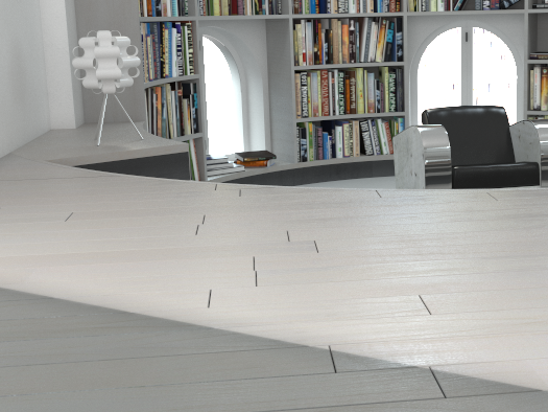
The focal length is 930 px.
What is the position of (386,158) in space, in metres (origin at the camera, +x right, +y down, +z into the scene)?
(0.89, -0.38, 7.30)

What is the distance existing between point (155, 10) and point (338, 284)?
13.6 ft

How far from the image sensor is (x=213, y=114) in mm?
27983

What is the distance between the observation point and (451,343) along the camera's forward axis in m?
1.60

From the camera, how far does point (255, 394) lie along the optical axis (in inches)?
56.5

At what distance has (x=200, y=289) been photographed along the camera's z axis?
2013 millimetres

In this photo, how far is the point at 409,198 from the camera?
9.48ft

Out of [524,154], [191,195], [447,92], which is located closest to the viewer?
[191,195]

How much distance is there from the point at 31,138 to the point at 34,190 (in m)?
1.49

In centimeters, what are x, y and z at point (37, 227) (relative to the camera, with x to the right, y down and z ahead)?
(-66, 6, 271)

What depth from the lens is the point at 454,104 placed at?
105 ft

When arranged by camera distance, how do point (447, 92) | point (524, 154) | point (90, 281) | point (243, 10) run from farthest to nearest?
point (447, 92) → point (243, 10) → point (524, 154) → point (90, 281)

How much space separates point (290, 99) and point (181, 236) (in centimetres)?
457

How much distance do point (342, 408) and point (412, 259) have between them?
0.85 m

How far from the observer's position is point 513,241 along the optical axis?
229cm

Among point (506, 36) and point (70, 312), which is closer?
point (70, 312)

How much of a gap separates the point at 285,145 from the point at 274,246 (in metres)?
4.81

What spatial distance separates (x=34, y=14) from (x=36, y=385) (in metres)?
3.71

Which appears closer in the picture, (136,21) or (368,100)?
(136,21)

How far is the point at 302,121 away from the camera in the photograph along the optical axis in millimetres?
7027

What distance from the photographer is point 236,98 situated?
17.6 meters

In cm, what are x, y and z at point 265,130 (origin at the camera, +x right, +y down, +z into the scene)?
(-6, -59, 728)

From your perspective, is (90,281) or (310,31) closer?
(90,281)
